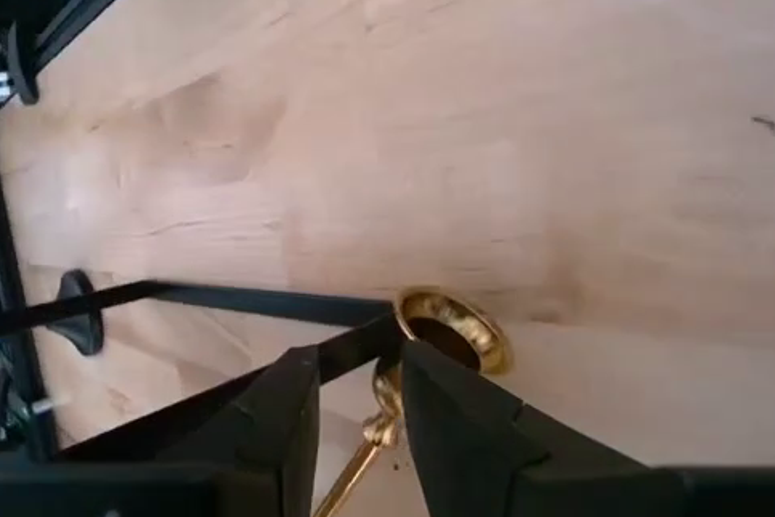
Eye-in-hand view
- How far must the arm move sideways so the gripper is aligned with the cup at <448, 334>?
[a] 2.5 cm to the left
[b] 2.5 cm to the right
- b
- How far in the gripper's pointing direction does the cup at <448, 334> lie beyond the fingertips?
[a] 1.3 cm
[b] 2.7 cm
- b
